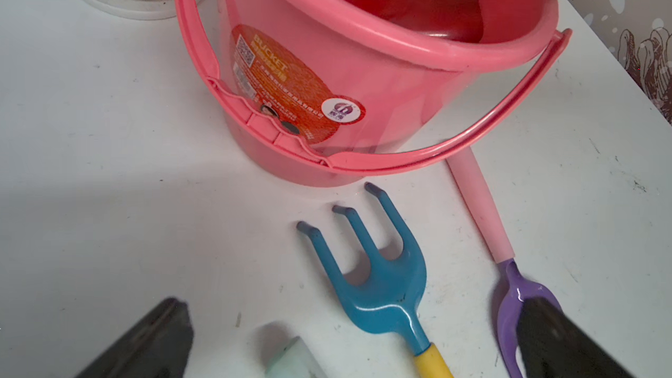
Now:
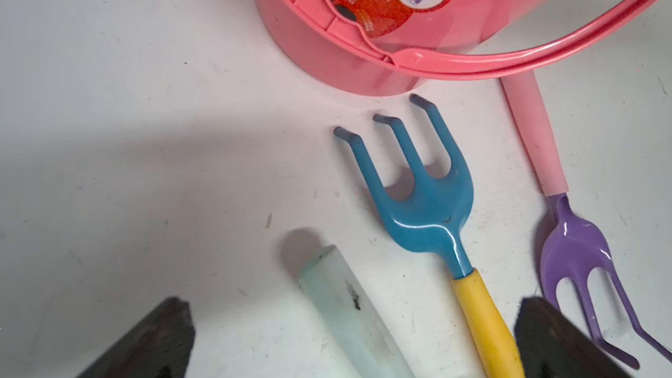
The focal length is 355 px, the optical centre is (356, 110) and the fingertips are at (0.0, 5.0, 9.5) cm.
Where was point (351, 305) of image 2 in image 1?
out of view
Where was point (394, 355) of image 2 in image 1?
out of view
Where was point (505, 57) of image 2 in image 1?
[418, 152]
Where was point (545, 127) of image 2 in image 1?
[487, 199]
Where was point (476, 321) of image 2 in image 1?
out of view
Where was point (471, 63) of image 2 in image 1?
[394, 158]
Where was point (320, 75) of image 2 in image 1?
[281, 174]
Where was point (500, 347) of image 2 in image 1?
out of view
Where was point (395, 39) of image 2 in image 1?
[334, 142]
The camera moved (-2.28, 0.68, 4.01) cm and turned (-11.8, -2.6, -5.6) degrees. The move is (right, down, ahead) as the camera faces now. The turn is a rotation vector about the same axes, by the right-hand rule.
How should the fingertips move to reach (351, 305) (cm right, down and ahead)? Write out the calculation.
Same point in image 1: out of view, so can't triangulate
Depth by eye ≈ 17.7 cm
Right of the camera ≈ -0.3 cm
Down from the camera ≈ 9.1 cm
From the fingertips = (right, down, depth) − fingertips = (-0.3, 9.1, 17.7) − (0.0, 5.0, 9.5) = (-0.3, 4.1, 8.2) cm
If I closed now, would that point be between the fingertips? no
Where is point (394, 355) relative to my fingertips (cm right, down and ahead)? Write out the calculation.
Same point in image 1: out of view, so can't triangulate
Depth by eye ≈ 18.0 cm
Right of the camera ≈ 2.0 cm
Down from the camera ≈ 11.6 cm
From the fingertips = (right, down, depth) − fingertips = (2.0, 11.6, 18.0) − (0.0, 5.0, 9.5) = (2.0, 6.6, 8.5) cm
If I closed now, would that point be between the fingertips? no
